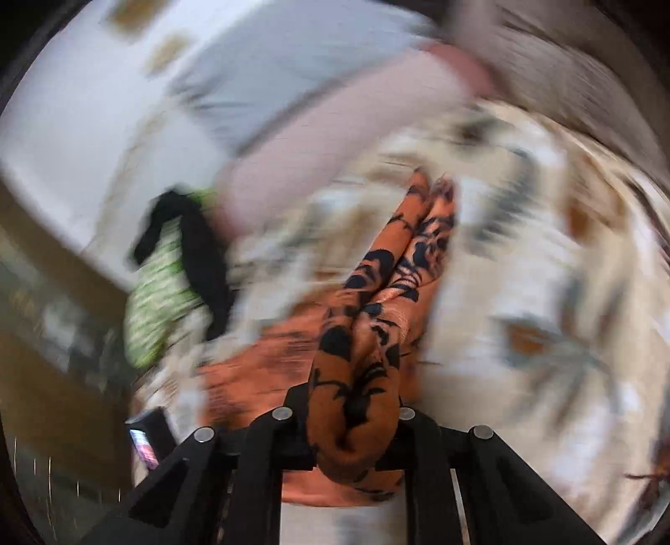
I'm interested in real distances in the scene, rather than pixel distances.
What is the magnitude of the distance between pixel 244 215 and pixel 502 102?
666 millimetres

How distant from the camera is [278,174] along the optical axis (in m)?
0.534

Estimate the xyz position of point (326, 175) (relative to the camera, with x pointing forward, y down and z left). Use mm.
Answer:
(514, -258, 27)

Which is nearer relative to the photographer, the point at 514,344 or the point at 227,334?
the point at 514,344

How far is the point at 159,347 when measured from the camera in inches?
25.55

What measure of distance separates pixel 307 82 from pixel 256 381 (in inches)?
25.37

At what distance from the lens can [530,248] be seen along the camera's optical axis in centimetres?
22.3

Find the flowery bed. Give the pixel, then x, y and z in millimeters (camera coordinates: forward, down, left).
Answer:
(545,260), at (205, -37, -216)

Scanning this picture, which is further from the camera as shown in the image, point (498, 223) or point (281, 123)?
point (281, 123)

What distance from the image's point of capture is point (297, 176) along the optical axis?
526mm

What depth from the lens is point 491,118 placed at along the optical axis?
347 millimetres

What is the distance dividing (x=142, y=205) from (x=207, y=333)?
29.46 inches

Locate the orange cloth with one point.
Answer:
[369, 319]

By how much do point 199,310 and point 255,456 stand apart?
2.135 ft

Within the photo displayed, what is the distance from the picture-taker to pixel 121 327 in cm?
95.2

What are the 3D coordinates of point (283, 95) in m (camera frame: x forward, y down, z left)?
(0.481, -0.491, 0.137)

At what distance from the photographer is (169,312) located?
58.1 cm

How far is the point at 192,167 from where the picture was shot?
0.720 metres

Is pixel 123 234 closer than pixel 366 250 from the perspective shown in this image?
No
